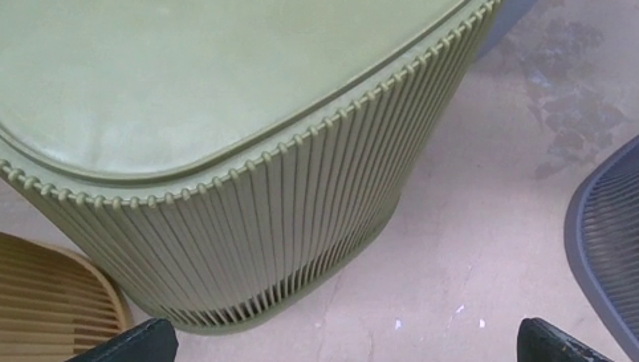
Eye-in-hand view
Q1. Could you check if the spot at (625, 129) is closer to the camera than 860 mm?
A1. yes

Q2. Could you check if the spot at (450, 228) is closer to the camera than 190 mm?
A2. no

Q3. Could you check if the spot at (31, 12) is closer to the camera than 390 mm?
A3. yes

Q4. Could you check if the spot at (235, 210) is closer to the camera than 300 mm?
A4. yes

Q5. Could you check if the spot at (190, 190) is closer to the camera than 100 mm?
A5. no

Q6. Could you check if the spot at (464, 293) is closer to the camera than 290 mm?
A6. no

